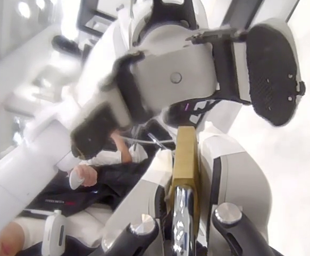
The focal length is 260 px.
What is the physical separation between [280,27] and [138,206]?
115 millimetres

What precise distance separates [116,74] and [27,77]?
17.671ft

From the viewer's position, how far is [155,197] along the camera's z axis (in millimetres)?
94

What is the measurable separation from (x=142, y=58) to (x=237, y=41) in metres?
0.07

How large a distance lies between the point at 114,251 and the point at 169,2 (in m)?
0.23

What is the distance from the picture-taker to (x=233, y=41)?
6.60 inches

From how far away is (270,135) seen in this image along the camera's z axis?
0.41m

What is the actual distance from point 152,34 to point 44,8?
19.832 feet

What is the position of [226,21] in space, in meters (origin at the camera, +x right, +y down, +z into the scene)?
(0.391, -0.589, 1.446)

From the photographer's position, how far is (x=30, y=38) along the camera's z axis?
214.52 inches

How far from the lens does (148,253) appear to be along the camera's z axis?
7.6 cm

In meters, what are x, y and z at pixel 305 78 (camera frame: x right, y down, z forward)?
(0.224, -0.076, 0.366)

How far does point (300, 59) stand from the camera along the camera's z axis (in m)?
0.39

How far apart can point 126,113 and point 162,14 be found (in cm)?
11.2

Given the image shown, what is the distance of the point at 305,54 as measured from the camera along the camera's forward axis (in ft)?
1.26

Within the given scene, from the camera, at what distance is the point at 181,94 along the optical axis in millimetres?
195

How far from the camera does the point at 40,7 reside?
17.706 feet

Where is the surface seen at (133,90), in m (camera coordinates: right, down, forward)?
(-0.015, -0.026, 0.191)
